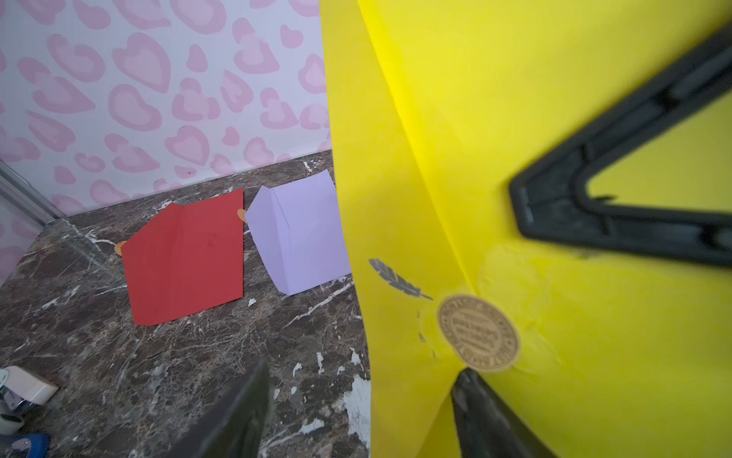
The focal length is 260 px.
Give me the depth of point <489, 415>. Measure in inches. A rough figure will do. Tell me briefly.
The distance between the lens and point <489, 415> is 3 in.
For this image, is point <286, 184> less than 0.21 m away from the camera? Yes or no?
No.
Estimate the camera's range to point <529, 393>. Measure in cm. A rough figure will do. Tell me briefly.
The distance from the camera to point <529, 393> is 7 cm.
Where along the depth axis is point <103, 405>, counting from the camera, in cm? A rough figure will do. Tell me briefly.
The distance from the camera to point <103, 405> is 26 cm.
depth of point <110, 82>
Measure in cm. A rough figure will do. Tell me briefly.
Point <110, 82> has a depth from the camera of 40 cm.
